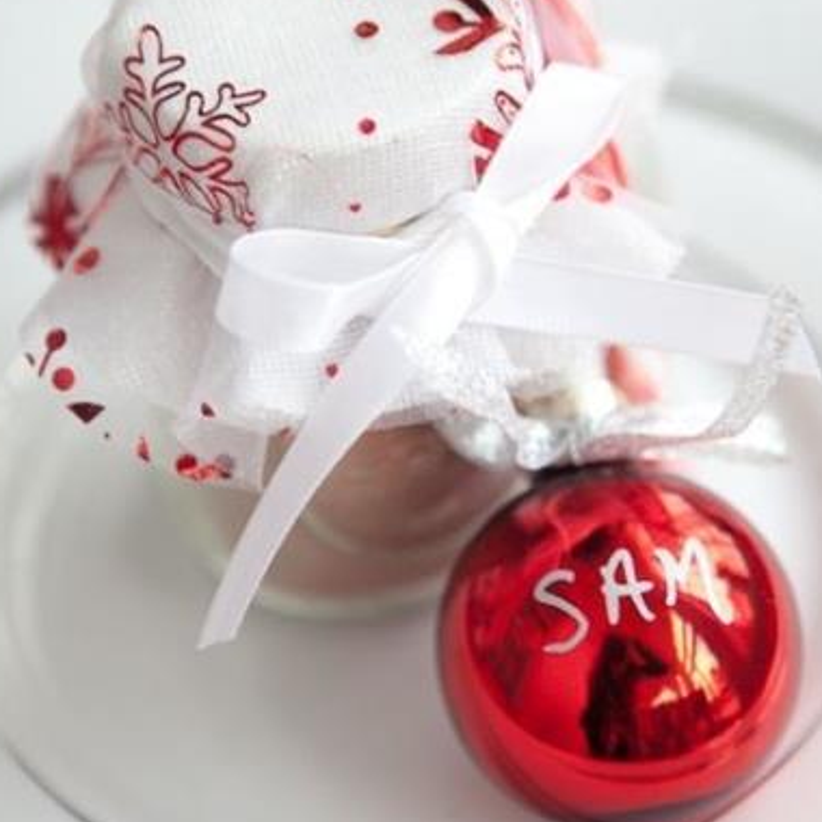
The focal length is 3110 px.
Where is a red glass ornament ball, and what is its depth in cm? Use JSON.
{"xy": [621, 645], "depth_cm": 48.6}
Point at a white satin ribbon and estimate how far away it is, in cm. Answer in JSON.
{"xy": [446, 297], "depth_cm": 48.0}
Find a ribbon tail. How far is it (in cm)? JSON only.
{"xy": [306, 470], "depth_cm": 48.8}
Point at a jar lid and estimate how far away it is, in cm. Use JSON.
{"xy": [314, 59], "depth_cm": 48.6}
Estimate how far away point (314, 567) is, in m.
0.540
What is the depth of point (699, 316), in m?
0.497
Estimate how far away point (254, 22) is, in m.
0.491
